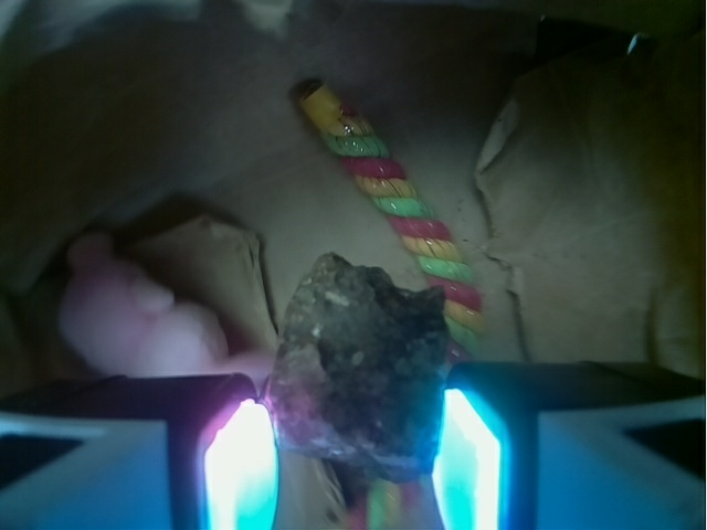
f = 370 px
Compute the norm of the vector from point (602, 205) to point (632, 304). (Unit: millimetres)
Answer: around 51 mm
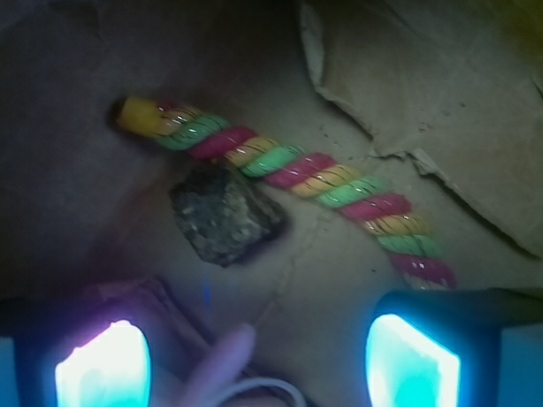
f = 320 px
Compute the norm of the vector from point (283, 47) to point (41, 167). (Unit: millimetres)
Answer: around 111 mm
